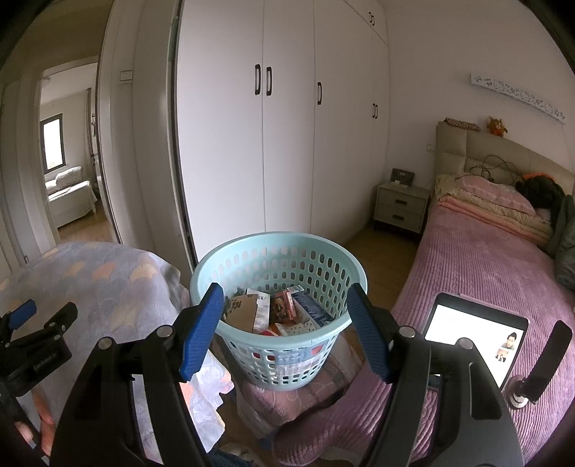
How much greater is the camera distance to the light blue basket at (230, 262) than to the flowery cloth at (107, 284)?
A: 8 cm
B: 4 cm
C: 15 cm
C
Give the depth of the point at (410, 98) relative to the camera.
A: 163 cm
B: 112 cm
A
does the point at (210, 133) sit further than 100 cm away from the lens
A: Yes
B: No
B
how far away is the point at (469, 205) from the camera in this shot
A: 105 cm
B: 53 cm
A
